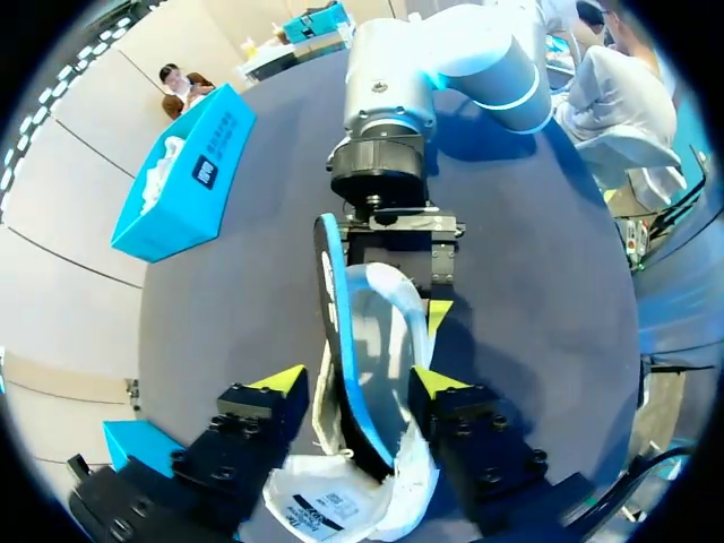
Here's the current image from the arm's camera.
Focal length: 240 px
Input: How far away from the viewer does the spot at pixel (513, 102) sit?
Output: Around 165 mm.
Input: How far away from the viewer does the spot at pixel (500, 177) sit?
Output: Around 258 mm.
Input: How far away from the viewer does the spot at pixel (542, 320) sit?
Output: Around 200 mm.
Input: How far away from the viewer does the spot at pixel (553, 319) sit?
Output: Around 196 mm.
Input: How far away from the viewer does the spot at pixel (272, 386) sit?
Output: Around 88 mm.
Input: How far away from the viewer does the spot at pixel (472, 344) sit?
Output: Around 219 mm.
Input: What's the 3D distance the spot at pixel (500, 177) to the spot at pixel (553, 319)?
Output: Around 191 mm.
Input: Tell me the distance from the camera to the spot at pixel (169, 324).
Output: Around 358 mm.
